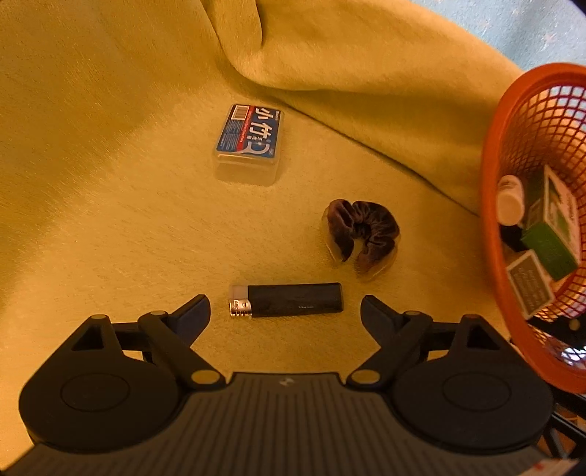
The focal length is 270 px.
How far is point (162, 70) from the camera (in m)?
0.208
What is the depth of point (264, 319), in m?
0.184
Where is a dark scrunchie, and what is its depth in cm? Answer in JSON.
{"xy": [361, 234], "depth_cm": 20.2}
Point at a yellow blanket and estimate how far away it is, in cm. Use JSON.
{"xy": [110, 183], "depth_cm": 20.8}
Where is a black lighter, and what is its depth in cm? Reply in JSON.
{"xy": [289, 301], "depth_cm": 18.5}
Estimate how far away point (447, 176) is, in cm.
25.0
